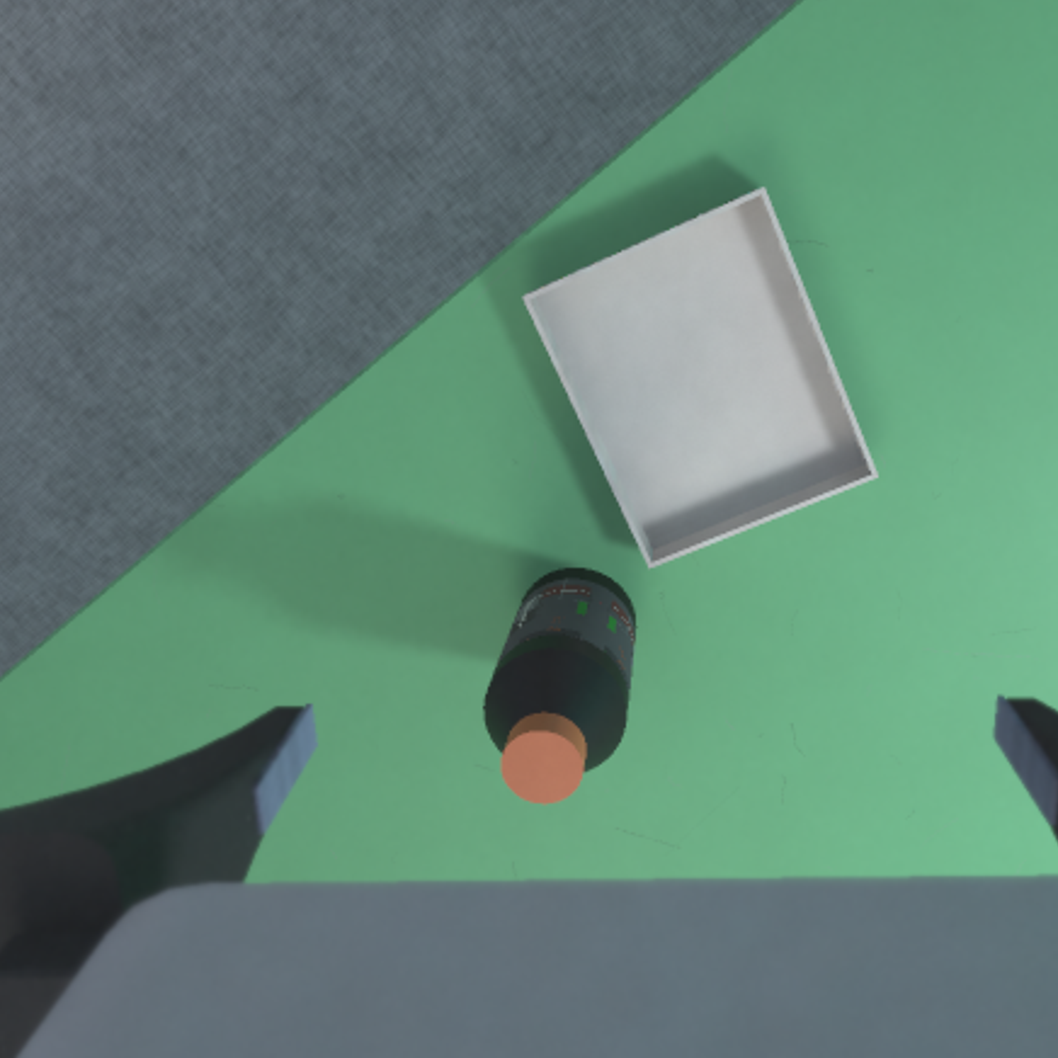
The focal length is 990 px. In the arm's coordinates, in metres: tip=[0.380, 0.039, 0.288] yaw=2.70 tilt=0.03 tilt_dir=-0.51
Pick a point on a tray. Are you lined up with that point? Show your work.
Tray: pixel (702, 379)
Where the gripper would land: (671, 382)
Gap right in the picture: about 0.014 m
Gap up in the picture: about 0.001 m
Picture right, in the arm's axes = (cos(yaw), sin(yaw)) = (cos(2.70), sin(2.70)) = (-0.904, 0.427)
Picture up, in the arm's axes = (-sin(yaw), cos(yaw)) = (-0.427, -0.904)
Move = gap right * picture right + gap up * picture up = 0.014 * (-0.904, 0.427) + 0.001 * (-0.427, -0.904) = (-0.013, 0.005) m
Goal = tip + move = (0.380, 0.039) + (-0.013, 0.005) = (0.367, 0.044) m
Distance to move = sqrt((-0.013)^2 + 0.005^2) = 0.014 m
Lined up (within 0.02 m)? 0.014 < 0.02, so yes
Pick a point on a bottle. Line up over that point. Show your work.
Bottle: pixel (561, 683)
Where the gripper would land: (671, 382)
Gap right in the picture: about -0.042 m
Gap up in the picture: about -0.097 m
Picture right, in the arm's axes = (cos(yaw), sin(yaw)) = (cos(2.70), sin(2.70)) = (-0.904, 0.427)
Picture up, in the arm's axes = (-sin(yaw), cos(yaw)) = (-0.427, -0.904)
Move = gap right * picture right + gap up * picture up = -0.042 * (-0.904, 0.427) + (-0.097) * (-0.427, -0.904) = (0.079, 0.070) m
Goal = tip + move = (0.380, 0.039) + (0.079, 0.070) = (0.459, 0.109) m
Distance to move = sqrt(0.079^2 + 0.070^2) = 0.106 m
Already lined up (within 0.02 m)? 0.106 >= 0.02, so no
